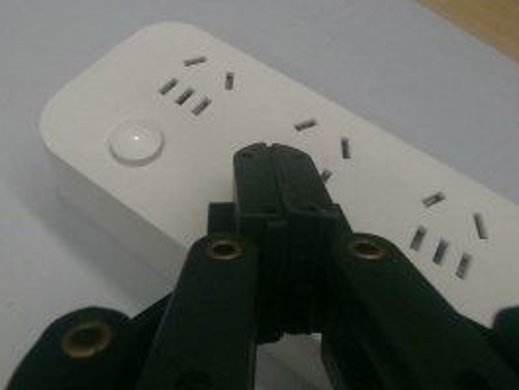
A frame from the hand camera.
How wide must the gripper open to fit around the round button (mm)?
~14 millimeters
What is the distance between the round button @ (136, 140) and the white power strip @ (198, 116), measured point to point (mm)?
~20 millimeters
